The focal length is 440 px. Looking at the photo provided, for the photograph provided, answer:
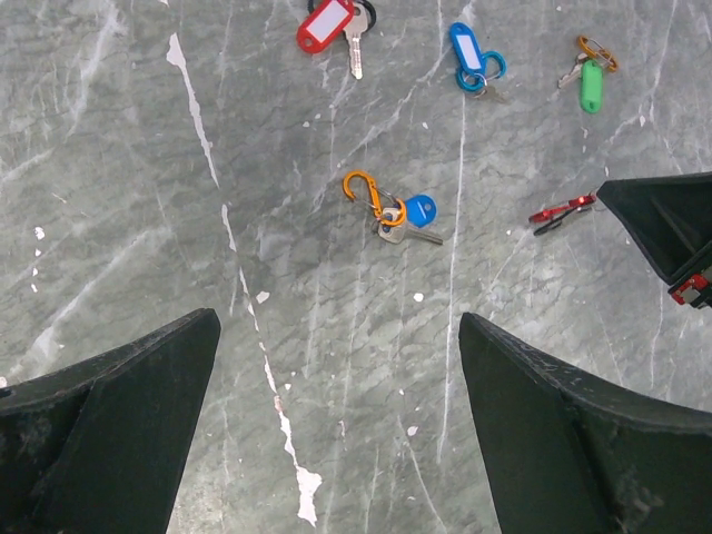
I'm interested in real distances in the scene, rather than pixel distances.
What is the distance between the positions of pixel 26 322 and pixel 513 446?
0.836 ft

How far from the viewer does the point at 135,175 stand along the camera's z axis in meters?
0.260

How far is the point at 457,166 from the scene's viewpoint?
13.35 inches

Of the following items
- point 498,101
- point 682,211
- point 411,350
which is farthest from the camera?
point 498,101

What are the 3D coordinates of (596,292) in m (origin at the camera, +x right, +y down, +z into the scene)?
(0.212, 0.019, 0.379)

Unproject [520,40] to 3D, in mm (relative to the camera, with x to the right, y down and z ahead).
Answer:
(142, -198, 372)

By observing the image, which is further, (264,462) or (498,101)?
(498,101)

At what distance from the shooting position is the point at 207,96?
278 millimetres

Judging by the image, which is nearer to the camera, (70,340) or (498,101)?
(70,340)

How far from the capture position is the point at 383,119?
1.051 ft

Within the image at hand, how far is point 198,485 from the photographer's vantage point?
259mm

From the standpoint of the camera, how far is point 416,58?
0.335 metres

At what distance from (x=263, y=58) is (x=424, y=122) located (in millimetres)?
125

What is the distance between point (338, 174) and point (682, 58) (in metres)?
0.406

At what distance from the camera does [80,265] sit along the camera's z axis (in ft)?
0.809

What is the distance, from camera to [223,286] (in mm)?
273

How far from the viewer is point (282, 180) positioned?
11.45 inches

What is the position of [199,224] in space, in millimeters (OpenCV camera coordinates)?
(-97, -28, 271)

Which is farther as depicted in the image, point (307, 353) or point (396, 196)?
point (396, 196)

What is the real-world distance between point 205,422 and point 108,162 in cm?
16.5

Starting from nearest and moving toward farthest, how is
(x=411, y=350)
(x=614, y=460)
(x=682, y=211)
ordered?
(x=614, y=460) < (x=682, y=211) < (x=411, y=350)

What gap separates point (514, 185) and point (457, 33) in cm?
12.8

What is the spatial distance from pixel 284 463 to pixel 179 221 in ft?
0.543
